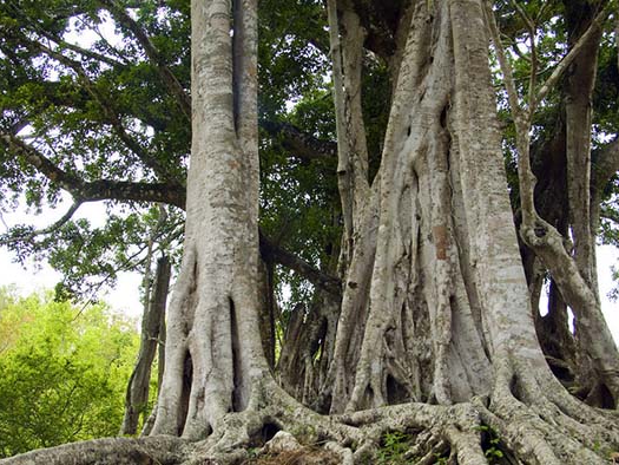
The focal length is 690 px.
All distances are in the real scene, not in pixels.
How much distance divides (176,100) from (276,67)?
160 centimetres

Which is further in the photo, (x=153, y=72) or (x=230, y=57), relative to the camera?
(x=153, y=72)

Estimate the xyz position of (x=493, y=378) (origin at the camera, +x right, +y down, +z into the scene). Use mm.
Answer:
(1169, 925, 4403)

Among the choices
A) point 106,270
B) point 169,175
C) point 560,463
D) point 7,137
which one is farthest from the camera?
point 106,270

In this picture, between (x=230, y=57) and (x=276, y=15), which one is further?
(x=276, y=15)

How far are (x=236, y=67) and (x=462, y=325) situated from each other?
125 inches

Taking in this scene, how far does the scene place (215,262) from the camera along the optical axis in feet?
17.1

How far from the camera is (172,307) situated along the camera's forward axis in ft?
17.2

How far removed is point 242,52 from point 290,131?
2.94m

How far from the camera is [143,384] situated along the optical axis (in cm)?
864

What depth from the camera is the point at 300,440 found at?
4.24 m

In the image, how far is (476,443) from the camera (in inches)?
138

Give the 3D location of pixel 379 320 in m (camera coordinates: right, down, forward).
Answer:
(0.55, 0.70, 5.49)

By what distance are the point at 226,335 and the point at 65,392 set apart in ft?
20.9

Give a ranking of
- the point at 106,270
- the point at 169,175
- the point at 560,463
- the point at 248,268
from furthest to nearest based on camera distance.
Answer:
the point at 106,270
the point at 169,175
the point at 248,268
the point at 560,463

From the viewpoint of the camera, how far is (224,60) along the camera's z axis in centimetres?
611

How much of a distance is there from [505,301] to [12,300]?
31.0 meters

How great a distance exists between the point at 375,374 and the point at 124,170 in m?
5.78

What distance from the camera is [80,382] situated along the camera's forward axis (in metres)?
10.5

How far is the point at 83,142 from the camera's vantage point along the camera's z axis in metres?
8.98

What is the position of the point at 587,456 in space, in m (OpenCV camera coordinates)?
(1.27, 1.02, 3.16)

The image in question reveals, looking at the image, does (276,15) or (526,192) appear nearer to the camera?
(526,192)

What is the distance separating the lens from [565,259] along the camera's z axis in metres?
5.61
